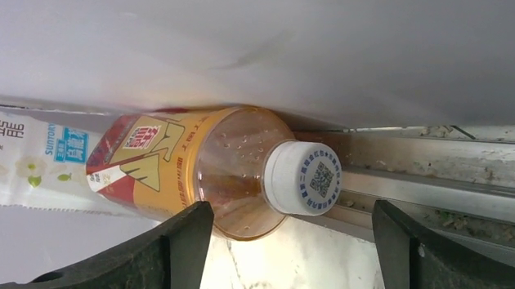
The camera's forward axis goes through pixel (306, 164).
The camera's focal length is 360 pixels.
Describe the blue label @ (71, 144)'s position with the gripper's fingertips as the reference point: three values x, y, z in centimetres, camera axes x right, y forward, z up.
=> -15.4, 9.1, 3.1
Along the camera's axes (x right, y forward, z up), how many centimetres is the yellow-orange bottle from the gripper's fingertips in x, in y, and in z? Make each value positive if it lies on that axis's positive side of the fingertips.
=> -2.8, -0.2, 2.1
